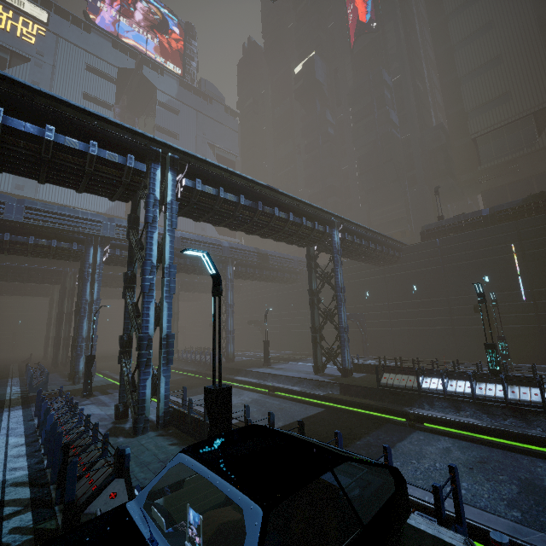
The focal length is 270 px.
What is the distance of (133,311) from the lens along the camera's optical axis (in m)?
11.9

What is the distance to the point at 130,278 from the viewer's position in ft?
42.8

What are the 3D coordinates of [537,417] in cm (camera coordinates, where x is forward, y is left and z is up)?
(1111, -1074, -588)

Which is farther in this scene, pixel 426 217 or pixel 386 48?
pixel 386 48

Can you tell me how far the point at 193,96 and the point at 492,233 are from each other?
220 ft

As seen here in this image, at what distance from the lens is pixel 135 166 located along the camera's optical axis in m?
11.8

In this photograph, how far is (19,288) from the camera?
41.8 metres

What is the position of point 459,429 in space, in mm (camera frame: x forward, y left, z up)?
(11625, -7938, -6666)

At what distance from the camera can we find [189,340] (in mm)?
65375

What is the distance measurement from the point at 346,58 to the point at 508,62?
1239 inches

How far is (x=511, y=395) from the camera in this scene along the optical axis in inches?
477

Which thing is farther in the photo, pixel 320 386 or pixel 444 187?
pixel 444 187

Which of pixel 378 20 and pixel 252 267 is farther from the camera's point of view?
pixel 378 20

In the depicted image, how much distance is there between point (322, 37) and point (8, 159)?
244 feet

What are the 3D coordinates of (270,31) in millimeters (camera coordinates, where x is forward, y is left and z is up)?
(74000, 578, 65328)

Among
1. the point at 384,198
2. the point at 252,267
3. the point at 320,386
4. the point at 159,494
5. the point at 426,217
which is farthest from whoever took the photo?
the point at 384,198

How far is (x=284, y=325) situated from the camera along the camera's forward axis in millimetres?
42469

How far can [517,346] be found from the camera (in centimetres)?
2275

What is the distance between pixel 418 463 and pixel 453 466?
6.13 meters

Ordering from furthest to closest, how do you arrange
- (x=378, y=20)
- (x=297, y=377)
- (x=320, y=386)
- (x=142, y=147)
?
(x=378, y=20) → (x=297, y=377) → (x=320, y=386) → (x=142, y=147)

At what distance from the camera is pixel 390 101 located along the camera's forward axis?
48500 mm

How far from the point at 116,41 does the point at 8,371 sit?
61.1 metres

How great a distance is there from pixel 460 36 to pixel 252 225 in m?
51.6
